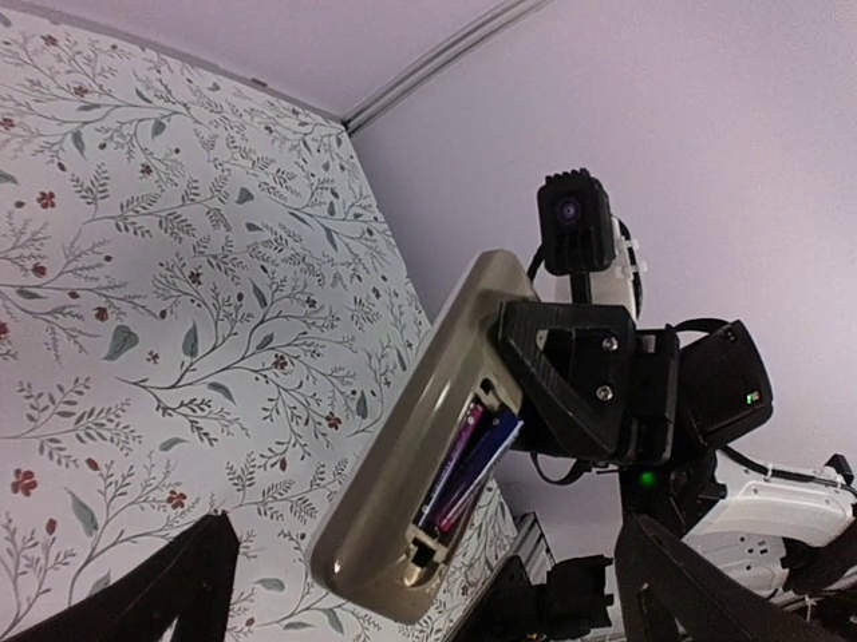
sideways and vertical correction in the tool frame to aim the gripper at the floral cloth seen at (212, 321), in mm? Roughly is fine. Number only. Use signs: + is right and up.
[-176, -65]
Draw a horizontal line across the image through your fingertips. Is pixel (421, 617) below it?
yes
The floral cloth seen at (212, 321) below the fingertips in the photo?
no
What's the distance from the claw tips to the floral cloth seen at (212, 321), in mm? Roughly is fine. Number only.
314
